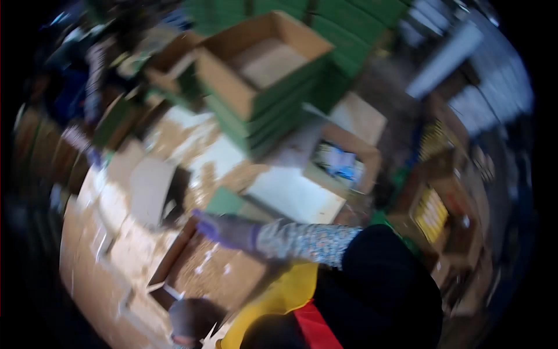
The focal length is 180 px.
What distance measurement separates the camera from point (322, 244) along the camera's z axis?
31.5 centimetres

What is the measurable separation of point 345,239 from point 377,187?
1.251 meters

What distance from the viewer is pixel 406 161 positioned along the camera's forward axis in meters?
1.337

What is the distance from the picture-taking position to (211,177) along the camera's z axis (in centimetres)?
67.0

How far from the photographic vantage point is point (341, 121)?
761mm

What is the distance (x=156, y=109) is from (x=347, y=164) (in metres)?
0.883

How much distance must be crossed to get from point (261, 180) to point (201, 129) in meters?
0.356

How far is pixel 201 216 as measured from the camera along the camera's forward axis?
0.356 m

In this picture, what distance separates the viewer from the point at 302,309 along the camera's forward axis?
0.190 meters

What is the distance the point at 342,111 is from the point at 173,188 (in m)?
0.796

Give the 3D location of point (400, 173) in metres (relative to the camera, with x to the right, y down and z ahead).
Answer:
(1.100, 0.034, 1.264)

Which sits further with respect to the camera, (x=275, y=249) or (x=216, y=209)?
(x=216, y=209)

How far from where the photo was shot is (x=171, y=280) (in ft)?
1.166

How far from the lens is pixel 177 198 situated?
625 millimetres

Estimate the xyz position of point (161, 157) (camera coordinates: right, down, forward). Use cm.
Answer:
(-50.0, -5.5, 68.9)

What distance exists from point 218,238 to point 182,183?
42.1cm

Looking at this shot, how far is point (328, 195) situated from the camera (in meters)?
0.666

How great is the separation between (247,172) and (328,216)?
1.187 ft

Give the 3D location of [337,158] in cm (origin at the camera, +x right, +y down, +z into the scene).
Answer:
(24.7, -4.3, 65.7)
